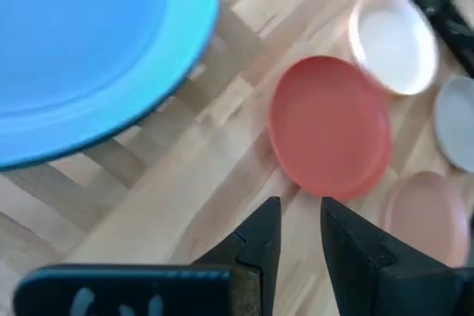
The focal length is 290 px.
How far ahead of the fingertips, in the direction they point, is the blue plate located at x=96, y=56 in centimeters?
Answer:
5.0 centimeters
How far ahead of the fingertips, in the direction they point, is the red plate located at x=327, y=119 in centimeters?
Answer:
30.8 centimeters
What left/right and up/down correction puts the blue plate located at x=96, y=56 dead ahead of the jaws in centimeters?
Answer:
left by 10.0 centimeters, up by 5.6 centimeters
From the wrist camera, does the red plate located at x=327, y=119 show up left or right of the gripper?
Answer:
right
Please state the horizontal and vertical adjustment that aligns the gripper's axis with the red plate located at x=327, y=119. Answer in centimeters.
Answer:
right by 6.0 centimeters, down by 2.9 centimeters
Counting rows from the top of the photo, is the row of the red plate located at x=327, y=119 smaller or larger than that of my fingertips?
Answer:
smaller
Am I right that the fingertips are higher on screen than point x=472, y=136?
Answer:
no
